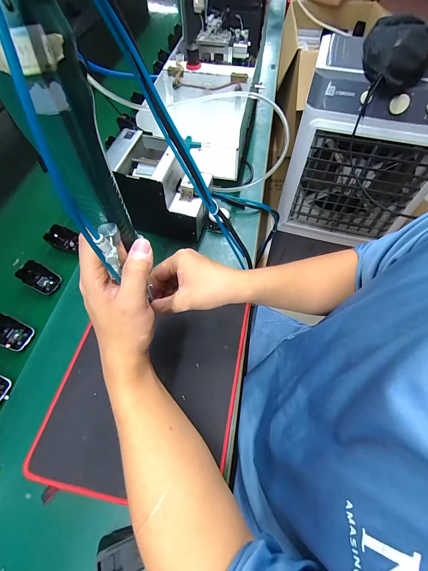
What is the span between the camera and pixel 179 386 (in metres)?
0.411

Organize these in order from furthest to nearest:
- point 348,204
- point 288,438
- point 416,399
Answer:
point 348,204 > point 288,438 > point 416,399

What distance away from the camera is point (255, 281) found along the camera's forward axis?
0.357 meters

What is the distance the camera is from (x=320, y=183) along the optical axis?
851mm

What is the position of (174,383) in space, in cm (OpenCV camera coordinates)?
(-6.1, 15.2, 41.2)

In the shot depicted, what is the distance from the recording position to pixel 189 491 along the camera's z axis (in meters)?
0.237

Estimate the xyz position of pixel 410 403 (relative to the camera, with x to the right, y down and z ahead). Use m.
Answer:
(0.138, 0.083, 0.187)

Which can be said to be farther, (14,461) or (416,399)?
(14,461)

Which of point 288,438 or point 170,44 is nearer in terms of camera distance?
point 288,438

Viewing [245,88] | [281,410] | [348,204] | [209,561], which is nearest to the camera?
[209,561]

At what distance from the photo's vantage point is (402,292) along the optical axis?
0.248 m

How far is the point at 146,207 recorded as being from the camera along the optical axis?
1.593 ft

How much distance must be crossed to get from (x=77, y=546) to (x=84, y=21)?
5.567ft

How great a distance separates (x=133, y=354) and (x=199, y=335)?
20.5cm

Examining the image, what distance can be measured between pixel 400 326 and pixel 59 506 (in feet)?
1.467

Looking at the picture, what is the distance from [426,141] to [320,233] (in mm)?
399

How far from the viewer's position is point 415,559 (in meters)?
0.154

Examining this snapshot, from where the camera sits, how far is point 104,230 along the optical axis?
0.221m

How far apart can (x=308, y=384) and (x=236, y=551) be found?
7.13 inches

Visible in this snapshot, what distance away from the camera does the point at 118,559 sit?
0.302m

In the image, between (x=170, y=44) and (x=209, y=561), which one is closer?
(x=209, y=561)

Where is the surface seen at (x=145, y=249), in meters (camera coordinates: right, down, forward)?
(-0.065, -0.034, 0.250)

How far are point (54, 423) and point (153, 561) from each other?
0.250 metres
